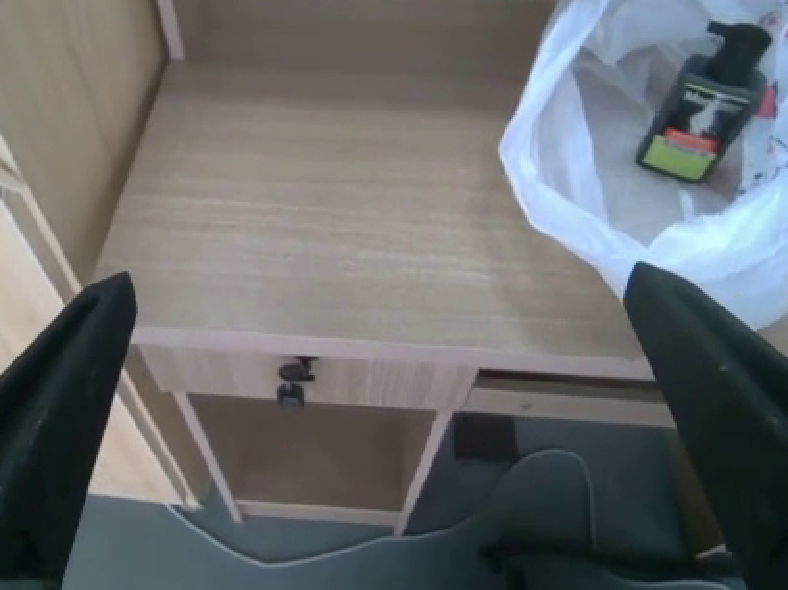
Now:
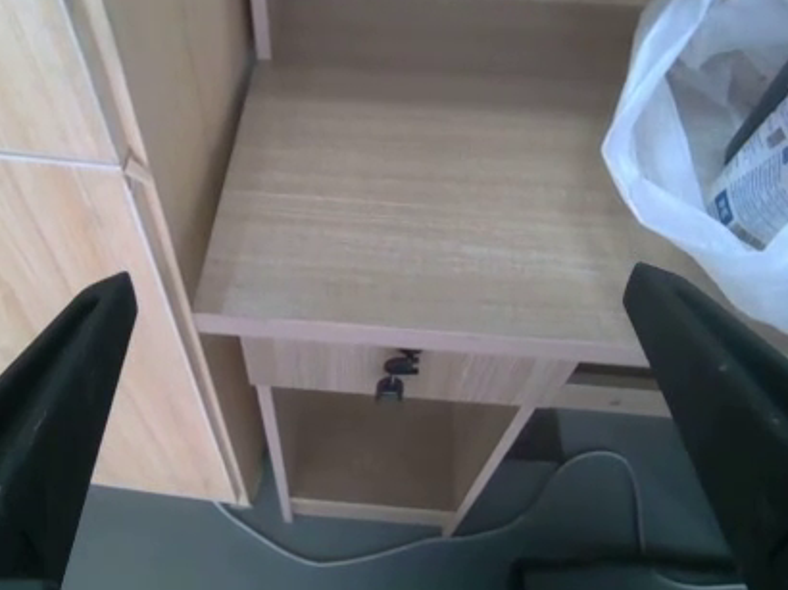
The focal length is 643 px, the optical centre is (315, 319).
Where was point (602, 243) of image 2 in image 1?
[502, 245]
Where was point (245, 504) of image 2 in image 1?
[194, 505]
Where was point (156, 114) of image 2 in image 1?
[27, 120]
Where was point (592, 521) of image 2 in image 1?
[544, 520]
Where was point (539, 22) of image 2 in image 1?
[462, 18]
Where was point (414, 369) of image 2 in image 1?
[310, 376]
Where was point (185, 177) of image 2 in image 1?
[76, 183]
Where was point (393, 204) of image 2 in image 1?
[293, 207]
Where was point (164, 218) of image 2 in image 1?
[48, 225]
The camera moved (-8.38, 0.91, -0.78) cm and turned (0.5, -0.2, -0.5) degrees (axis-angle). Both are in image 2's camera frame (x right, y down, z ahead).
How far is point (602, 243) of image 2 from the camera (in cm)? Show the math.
Match in image 1: (502, 245)
Lens distortion: small
Without the rotation = (502, 245) rotated by (-0.5, 0.2, 0.5) degrees = (505, 252)
Disparity in x = 505 - 602 = -97 px
Pixels from centre = 505 - 315 = 190 px
Depth = (focal length * move right - pixels from centre * move ahead) / disparity = (643 * (-8.38) - 190 * (-0.78)) / (-97) = (-5388.34 - (-148.2)) / (-97) = -5240.14 / (-97) = 54.0 cm
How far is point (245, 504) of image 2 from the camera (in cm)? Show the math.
Match in image 1: (194, 505)
Lens distortion: small
Without the rotation = (194, 505) rotated by (-0.5, 0.2, 0.5) degrees = (194, 510)
Disparity in x = 194 - 245 = -51 px
Pixels from centre = 194 - 315 = -121 px
Depth = (focal length * move right - pixels from centre * move ahead) / disparity = (643 * (-8.38) - (-121) * (-0.78)) / (-51) = (-5388.34 - 94.38) / (-51) = -5482.72 / (-51) = 107.5 cm
